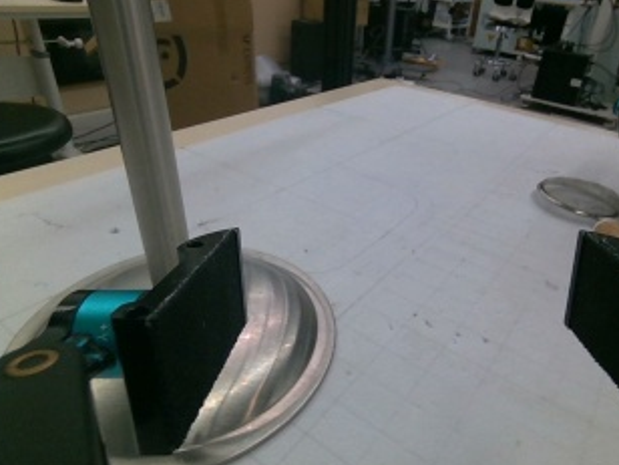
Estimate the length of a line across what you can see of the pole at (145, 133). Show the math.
Physical size ≈ 1.7 cm
Opposite edges: (121, 138), (170, 129)
Size in pixels = sqrt((170 - 121)^2 + (138 - 129)^2) = 50 px
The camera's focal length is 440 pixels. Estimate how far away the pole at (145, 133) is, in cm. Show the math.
Depth = focal length * physical size / size in pixels = 440 * 1.7 / 50 = 15.0 cm
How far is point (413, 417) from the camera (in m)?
0.187
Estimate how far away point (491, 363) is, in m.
0.217
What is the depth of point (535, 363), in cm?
21.8
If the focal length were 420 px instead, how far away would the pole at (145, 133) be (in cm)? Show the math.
Depth = focal length * physical size / size in pixels = 420 * 1.7 / 50 = 14.3 cm
